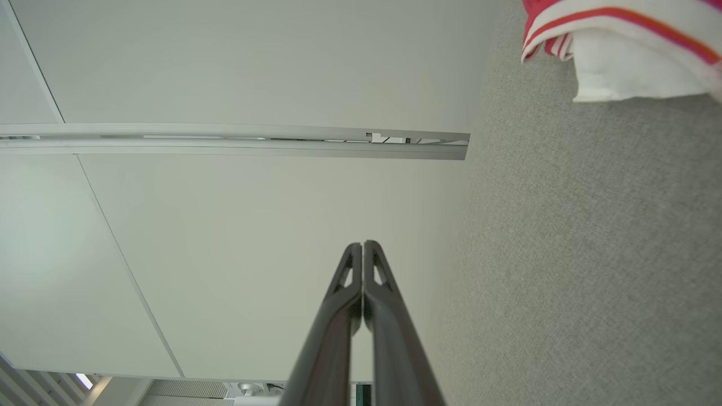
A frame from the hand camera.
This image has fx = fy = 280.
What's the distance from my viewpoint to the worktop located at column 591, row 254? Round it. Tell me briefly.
Roughly 6 inches from the viewpoint.
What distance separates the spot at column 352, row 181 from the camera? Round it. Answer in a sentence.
The depth is 28 inches.
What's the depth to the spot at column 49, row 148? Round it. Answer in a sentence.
It's about 27 inches away.
